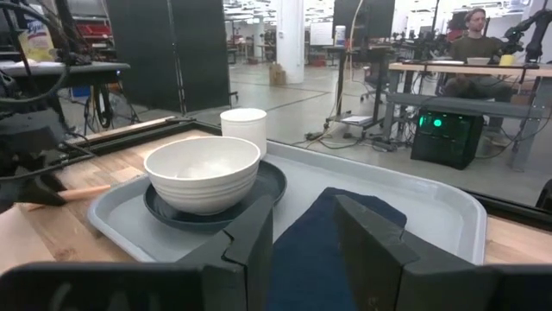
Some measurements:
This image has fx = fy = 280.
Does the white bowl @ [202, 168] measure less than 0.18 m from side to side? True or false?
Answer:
true
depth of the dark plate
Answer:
0.433 m
